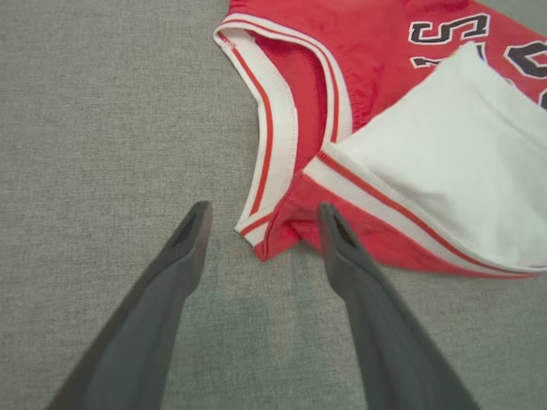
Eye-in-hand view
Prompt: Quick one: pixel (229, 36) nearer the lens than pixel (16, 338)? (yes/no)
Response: No

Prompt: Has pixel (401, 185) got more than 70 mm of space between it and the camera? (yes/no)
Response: Yes

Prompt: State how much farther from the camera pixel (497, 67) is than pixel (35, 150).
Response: 63 mm

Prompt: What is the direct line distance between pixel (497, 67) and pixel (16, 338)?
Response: 336 mm

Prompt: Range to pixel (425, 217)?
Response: 138 mm

